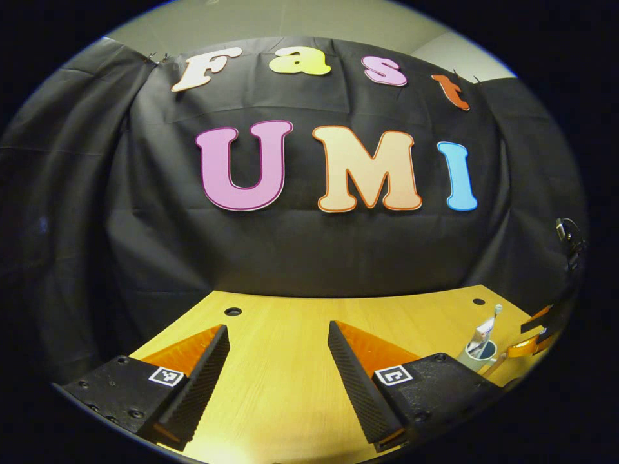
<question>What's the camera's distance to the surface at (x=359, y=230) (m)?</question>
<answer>About 0.60 meters</answer>
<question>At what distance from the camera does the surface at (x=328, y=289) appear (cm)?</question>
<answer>About 63 centimeters</answer>
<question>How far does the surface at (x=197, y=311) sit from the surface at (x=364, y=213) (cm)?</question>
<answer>About 59 centimeters</answer>
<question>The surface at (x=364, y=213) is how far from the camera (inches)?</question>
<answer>About 24 inches</answer>
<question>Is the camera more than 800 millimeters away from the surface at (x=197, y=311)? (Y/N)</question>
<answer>N</answer>
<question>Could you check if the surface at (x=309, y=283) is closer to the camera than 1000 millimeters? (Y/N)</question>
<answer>Y</answer>
